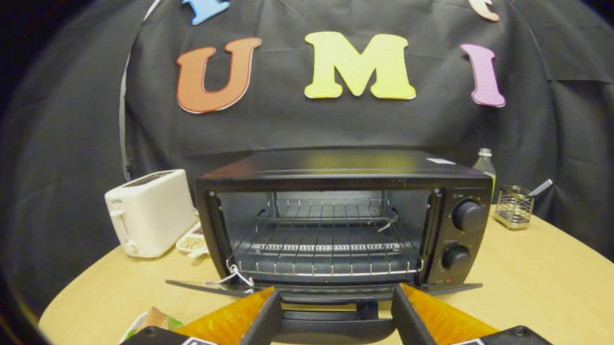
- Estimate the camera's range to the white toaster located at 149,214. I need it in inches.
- 14.7 inches.
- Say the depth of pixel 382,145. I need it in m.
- 0.655 meters or so.
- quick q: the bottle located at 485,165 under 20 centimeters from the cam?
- no
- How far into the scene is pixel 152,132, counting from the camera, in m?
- Maybe 0.705 meters.
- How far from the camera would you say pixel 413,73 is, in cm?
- 65.0 centimeters or so.
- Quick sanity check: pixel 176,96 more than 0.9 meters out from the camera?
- no
